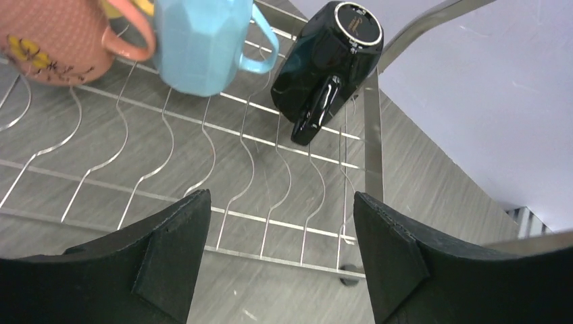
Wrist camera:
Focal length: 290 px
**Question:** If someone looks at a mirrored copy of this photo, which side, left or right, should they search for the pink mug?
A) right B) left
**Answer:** A)

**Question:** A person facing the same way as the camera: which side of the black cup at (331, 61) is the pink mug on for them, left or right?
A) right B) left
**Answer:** B)

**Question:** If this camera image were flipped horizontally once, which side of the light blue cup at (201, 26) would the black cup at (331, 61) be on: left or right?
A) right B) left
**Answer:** B)

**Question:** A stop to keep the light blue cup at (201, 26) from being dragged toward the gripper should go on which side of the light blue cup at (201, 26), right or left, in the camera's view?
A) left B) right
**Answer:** B)

